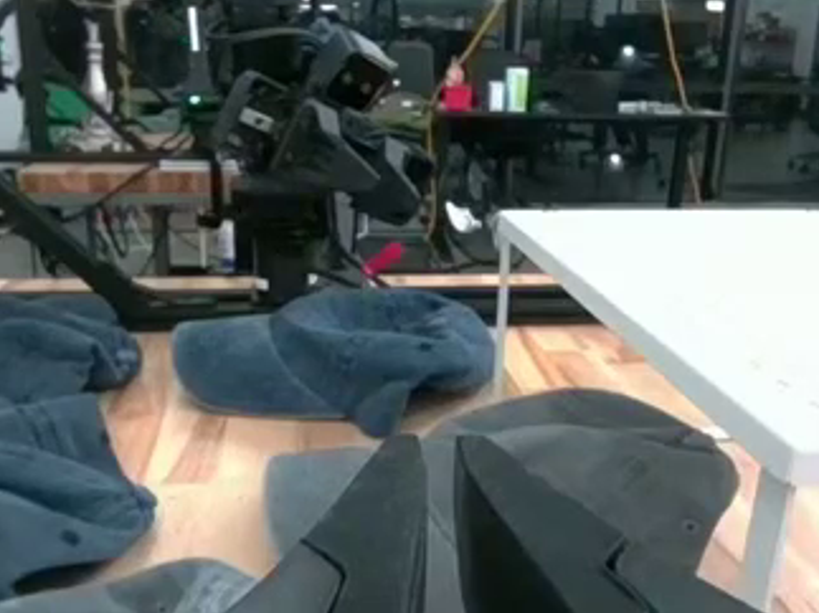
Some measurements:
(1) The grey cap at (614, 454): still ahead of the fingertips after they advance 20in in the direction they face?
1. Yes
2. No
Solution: 2. No
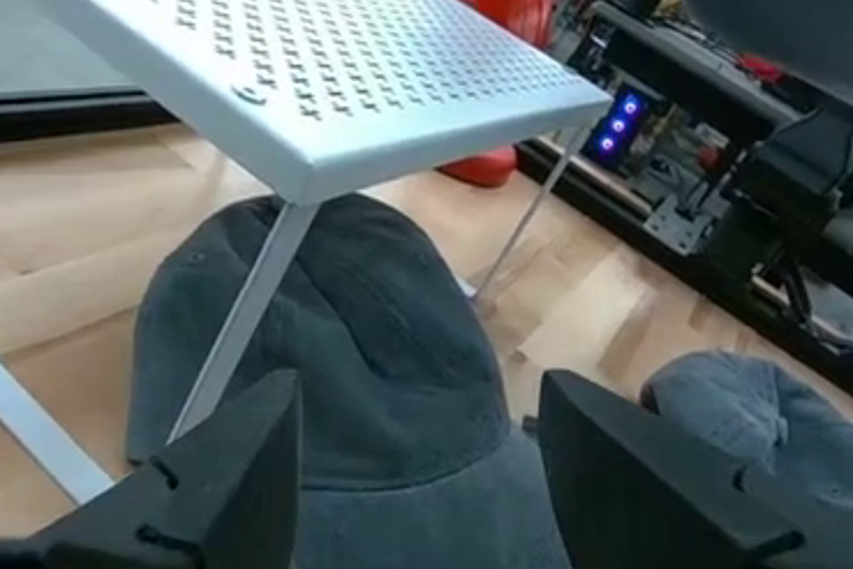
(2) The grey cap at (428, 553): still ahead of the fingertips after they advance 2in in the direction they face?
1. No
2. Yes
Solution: 2. Yes
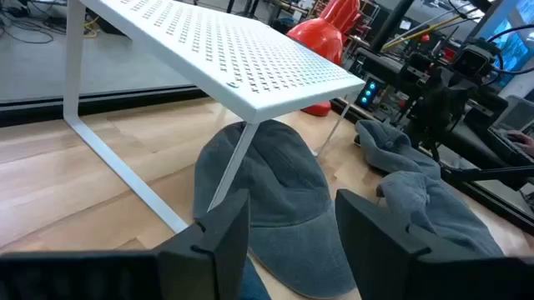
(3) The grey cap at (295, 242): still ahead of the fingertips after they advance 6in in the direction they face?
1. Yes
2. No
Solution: 2. No
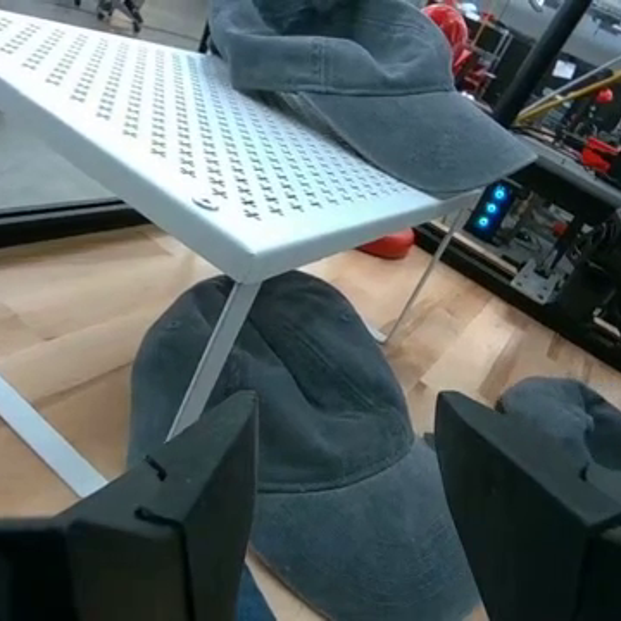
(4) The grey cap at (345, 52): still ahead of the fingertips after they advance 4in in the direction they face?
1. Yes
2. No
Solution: 1. Yes
